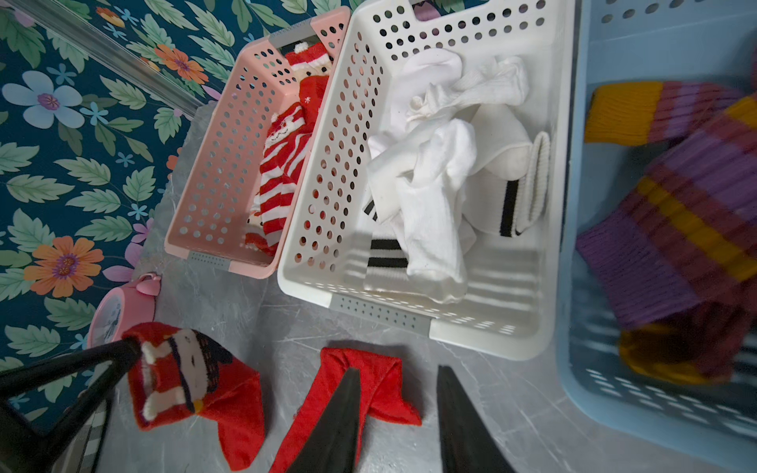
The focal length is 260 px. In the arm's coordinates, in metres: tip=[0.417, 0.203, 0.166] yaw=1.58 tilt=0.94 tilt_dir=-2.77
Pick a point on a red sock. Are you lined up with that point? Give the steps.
Red sock: pixel (187, 378)
Where the gripper would land if it went straight down: (473, 362)
Error right in the image ≈ -0.203 m
Error up in the image ≈ -0.011 m
Image right, in the arm's axes = (cos(yaw), sin(yaw)) = (cos(1.58), sin(1.58)) = (-0.009, 1.000)
Image up, in the arm's axes = (-sin(yaw), cos(yaw)) = (-1.000, -0.009)
Move = error right * image right + error up * image up = -0.203 * (-0.009, 1.000) + (-0.011) * (-1.000, -0.009) = (0.013, -0.203) m
Goal = tip + move = (0.417, 0.203) + (0.013, -0.203) = (0.430, 0.000) m
Length of the move = sqrt(0.013^2 + (-0.203)^2) = 0.203 m
Lined up (within 0.02 m)? 0.203 >= 0.02, so no
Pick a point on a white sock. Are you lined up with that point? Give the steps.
White sock: pixel (495, 82)
Where the gripper would land if it went straight down: (473, 362)
Error right in the image ≈ 0.054 m
Error up in the image ≈ 0.222 m
Image right, in the arm's axes = (cos(yaw), sin(yaw)) = (cos(1.58), sin(1.58)) = (-0.009, 1.000)
Image up, in the arm's axes = (-sin(yaw), cos(yaw)) = (-1.000, -0.009)
Move = error right * image right + error up * image up = 0.054 * (-0.009, 1.000) + 0.222 * (-1.000, -0.009) = (-0.222, 0.052) m
Goal = tip + move = (0.417, 0.203) + (-0.222, 0.052) = (0.195, 0.255) m
Length of the move = sqrt((-0.222)^2 + 0.052^2) = 0.228 m
Lined up (within 0.02 m)? 0.228 >= 0.02, so no
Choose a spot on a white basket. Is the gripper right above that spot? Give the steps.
White basket: pixel (508, 260)
Where the gripper would land if it went straight down: (473, 362)
Error right in the image ≈ 0.040 m
Error up in the image ≈ 0.077 m
Image right, in the arm's axes = (cos(yaw), sin(yaw)) = (cos(1.58), sin(1.58)) = (-0.009, 1.000)
Image up, in the arm's axes = (-sin(yaw), cos(yaw)) = (-1.000, -0.009)
Move = error right * image right + error up * image up = 0.040 * (-0.009, 1.000) + 0.077 * (-1.000, -0.009) = (-0.077, 0.039) m
Goal = tip + move = (0.417, 0.203) + (-0.077, 0.039) = (0.340, 0.242) m
Length of the move = sqrt((-0.077)^2 + 0.039^2) = 0.086 m
Lined up (within 0.02 m)? 0.086 >= 0.02, so no
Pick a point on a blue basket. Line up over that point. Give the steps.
Blue basket: pixel (642, 40)
Where the gripper would land if it went straight down: (473, 362)
Error right in the image ≈ 0.174 m
Error up in the image ≈ 0.242 m
Image right, in the arm's axes = (cos(yaw), sin(yaw)) = (cos(1.58), sin(1.58)) = (-0.009, 1.000)
Image up, in the arm's axes = (-sin(yaw), cos(yaw)) = (-1.000, -0.009)
Move = error right * image right + error up * image up = 0.174 * (-0.009, 1.000) + 0.242 * (-1.000, -0.009) = (-0.244, 0.172) m
Goal = tip + move = (0.417, 0.203) + (-0.244, 0.172) = (0.173, 0.375) m
Length of the move = sqrt((-0.244)^2 + 0.172^2) = 0.299 m
Lined up to begin with (within 0.02 m)? 0.299 >= 0.02, so no
